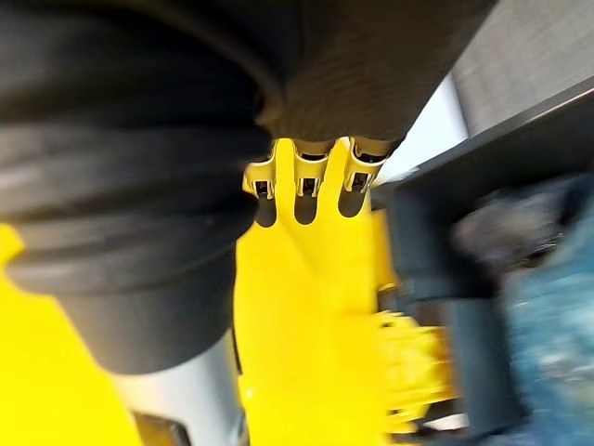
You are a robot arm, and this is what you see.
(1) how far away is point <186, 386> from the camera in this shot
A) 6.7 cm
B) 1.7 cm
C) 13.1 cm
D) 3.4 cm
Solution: A
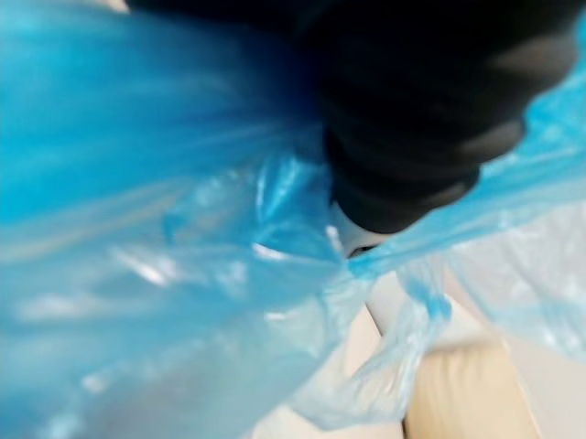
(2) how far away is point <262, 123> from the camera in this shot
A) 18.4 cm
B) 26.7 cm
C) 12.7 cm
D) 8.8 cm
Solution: D
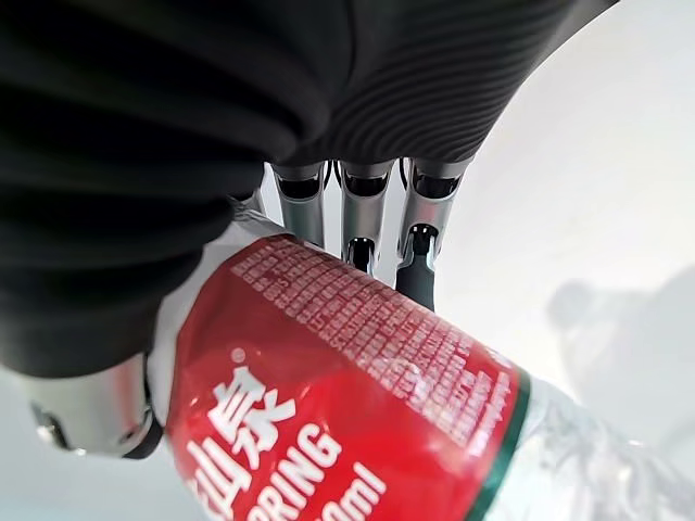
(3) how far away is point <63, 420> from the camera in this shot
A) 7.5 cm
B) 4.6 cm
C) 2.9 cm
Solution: A
